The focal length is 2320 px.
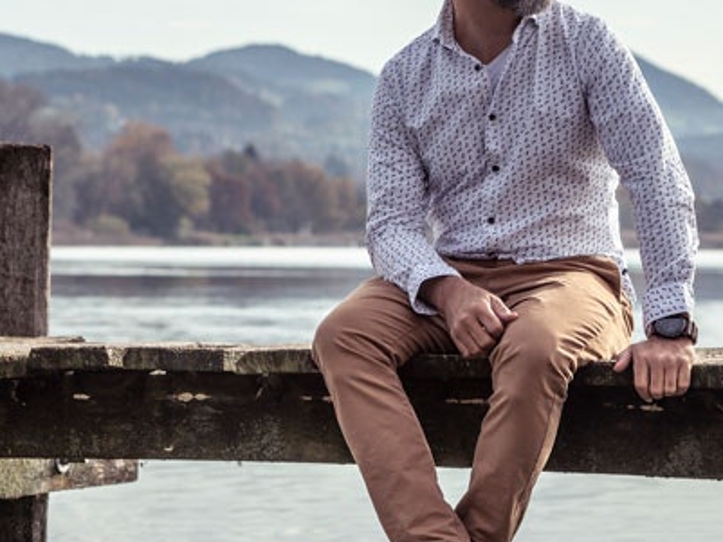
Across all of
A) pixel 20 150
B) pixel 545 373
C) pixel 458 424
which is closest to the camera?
pixel 545 373

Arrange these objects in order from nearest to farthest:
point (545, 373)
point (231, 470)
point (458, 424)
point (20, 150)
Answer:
point (545, 373)
point (458, 424)
point (20, 150)
point (231, 470)

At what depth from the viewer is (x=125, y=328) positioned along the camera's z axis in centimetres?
4486

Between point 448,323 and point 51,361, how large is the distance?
1.58 meters

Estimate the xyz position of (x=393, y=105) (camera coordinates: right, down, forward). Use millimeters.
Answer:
(88, -450, 6308)

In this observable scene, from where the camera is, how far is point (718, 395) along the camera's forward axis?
647 cm

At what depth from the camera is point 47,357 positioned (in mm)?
6973

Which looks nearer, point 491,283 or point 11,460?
point 491,283

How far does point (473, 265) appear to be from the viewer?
20.5ft

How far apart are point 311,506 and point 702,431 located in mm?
18246

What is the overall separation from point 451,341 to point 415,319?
113mm

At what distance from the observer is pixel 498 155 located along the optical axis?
6.19 metres

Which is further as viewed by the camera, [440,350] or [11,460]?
[11,460]

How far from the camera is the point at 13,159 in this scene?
8.77 metres

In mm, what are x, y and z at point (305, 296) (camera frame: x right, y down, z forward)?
(-1630, 735, 67740)

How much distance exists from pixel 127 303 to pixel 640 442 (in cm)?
5322

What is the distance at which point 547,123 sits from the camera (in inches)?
242

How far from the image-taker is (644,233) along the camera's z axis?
19.8ft

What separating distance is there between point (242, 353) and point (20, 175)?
2.26 m

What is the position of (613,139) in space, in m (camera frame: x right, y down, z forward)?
(0.66, -0.35, 6.11)

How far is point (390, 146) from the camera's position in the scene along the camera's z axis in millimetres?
6305

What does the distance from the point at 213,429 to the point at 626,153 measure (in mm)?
1712
